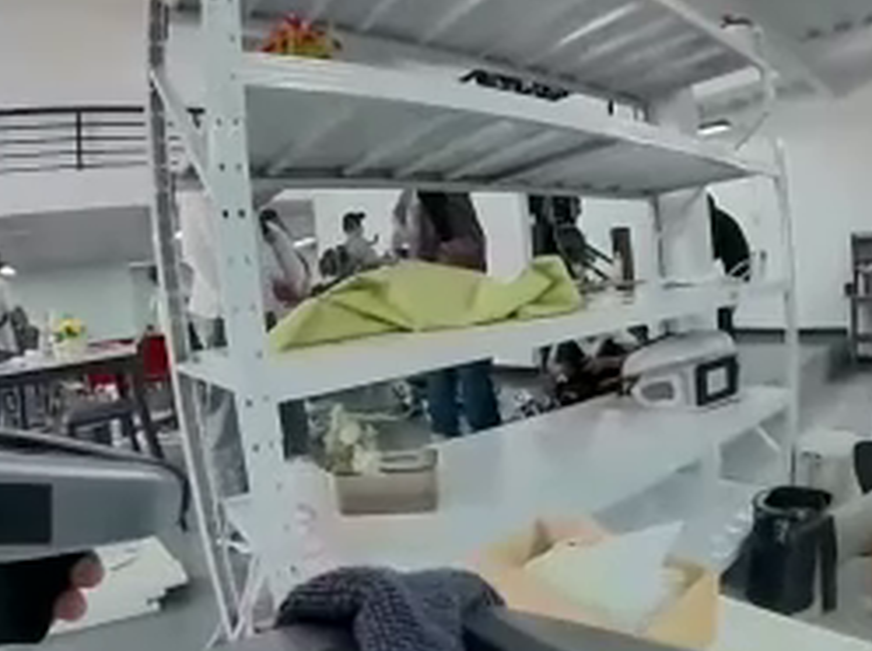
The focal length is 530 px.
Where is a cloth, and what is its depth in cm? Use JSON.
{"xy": [411, 295], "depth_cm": 103.6}
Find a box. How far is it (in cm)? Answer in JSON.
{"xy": [691, 621], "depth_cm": 39.4}
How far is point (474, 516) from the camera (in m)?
1.05
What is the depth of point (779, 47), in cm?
323.3
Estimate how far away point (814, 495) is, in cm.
162.3
